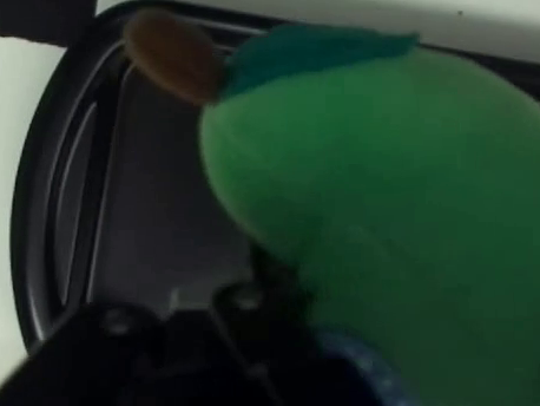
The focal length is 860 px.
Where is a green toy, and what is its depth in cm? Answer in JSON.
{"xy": [396, 172], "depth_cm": 13.4}
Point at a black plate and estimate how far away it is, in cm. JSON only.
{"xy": [123, 234], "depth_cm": 33.7}
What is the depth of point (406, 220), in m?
0.132
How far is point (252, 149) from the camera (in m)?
0.140
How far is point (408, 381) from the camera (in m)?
0.128
